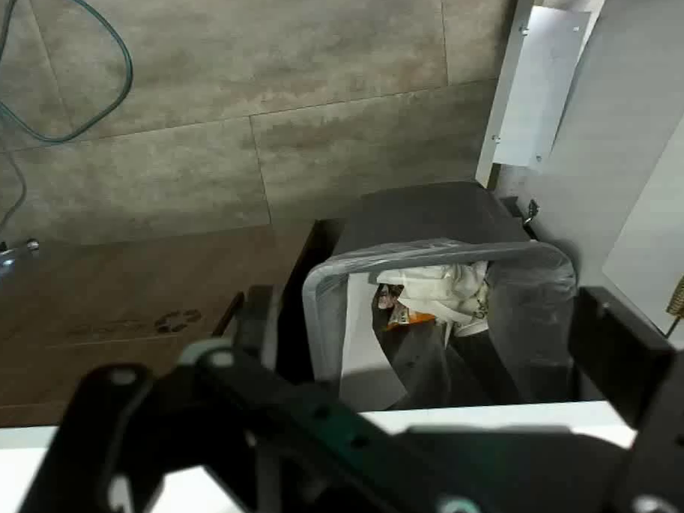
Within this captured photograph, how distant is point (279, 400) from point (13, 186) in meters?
1.57

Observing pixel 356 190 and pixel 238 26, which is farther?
pixel 356 190

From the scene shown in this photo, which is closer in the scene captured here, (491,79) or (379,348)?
(379,348)

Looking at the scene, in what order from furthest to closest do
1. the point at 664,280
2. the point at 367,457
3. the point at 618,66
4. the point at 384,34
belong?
the point at 384,34 > the point at 618,66 > the point at 664,280 > the point at 367,457

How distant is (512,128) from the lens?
3.814 feet

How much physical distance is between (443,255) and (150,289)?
0.58m

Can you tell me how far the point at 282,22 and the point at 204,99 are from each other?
0.825ft

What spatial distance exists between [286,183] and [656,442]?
1283 millimetres

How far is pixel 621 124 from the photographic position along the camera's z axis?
819 mm

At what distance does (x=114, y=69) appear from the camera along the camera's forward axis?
1251 mm

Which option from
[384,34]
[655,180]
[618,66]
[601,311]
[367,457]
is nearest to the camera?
[367,457]

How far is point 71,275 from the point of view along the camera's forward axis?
119.8 centimetres

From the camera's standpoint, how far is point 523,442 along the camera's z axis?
9.5 cm

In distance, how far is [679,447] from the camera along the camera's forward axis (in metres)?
0.09

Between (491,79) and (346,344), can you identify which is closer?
(346,344)

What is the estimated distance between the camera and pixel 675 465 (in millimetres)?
80

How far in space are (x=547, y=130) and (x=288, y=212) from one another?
0.61m

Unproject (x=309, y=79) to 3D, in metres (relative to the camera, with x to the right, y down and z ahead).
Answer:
(-0.073, -0.399, 1.233)

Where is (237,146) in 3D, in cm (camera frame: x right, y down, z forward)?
(-25.0, -26.4, 130.7)

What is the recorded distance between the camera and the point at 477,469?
86 millimetres

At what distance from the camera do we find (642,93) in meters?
0.78

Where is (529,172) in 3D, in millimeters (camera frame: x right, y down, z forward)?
(389, -175, 1164)

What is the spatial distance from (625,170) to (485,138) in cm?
51.1
